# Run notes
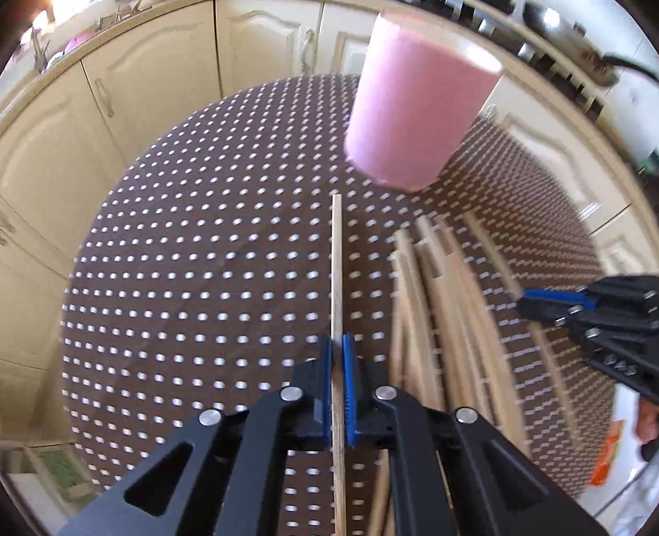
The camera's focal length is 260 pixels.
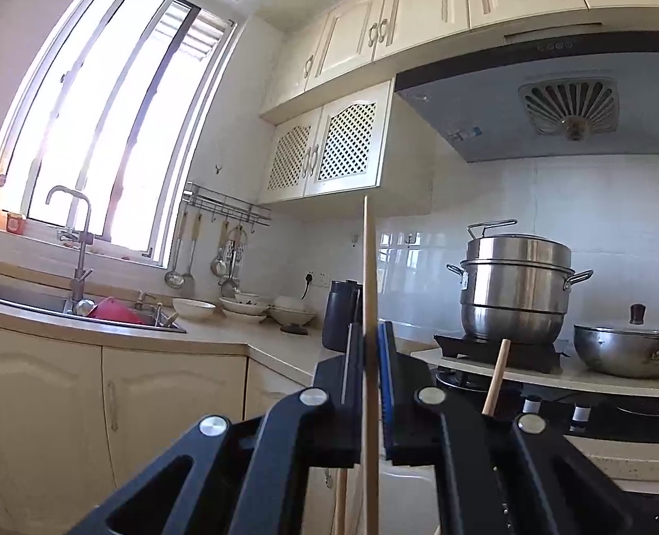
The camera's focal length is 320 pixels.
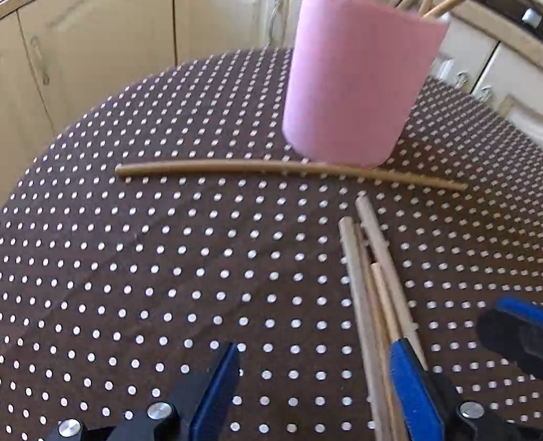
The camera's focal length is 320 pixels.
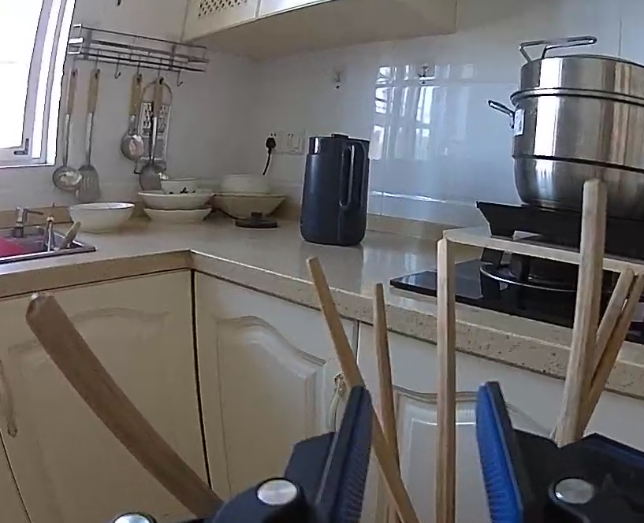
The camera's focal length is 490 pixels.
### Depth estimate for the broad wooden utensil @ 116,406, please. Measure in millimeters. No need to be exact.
approx. 87 mm

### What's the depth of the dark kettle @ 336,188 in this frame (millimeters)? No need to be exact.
approx. 986 mm

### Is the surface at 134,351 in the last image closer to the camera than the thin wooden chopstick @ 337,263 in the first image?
no

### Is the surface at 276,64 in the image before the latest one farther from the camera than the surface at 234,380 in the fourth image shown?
no

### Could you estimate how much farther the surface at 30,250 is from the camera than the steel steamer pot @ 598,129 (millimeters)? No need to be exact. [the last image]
approx. 319 mm

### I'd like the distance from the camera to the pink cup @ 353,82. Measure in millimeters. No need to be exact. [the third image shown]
approx. 153 mm

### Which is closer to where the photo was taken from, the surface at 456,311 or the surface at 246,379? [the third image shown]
the surface at 246,379

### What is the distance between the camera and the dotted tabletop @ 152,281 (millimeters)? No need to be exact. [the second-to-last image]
approx. 151 mm

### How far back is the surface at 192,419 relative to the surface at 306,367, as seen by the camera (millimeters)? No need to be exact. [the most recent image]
approx. 215 mm

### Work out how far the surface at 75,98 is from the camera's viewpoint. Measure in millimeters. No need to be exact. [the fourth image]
approx. 1158 mm

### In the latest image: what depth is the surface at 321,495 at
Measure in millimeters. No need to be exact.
approx. 80 mm

